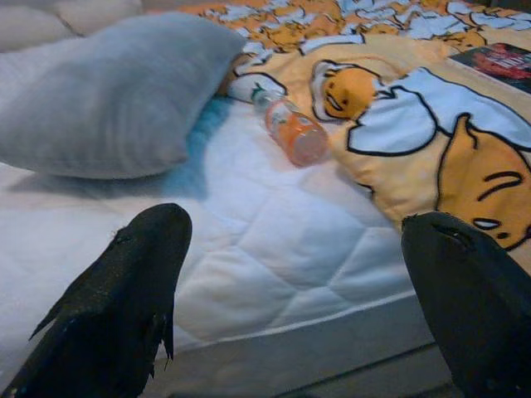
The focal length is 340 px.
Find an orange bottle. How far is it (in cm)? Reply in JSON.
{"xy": [291, 129], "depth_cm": 42.8}
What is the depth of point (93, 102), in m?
0.365
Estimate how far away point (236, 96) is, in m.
0.600
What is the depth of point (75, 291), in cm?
6.1
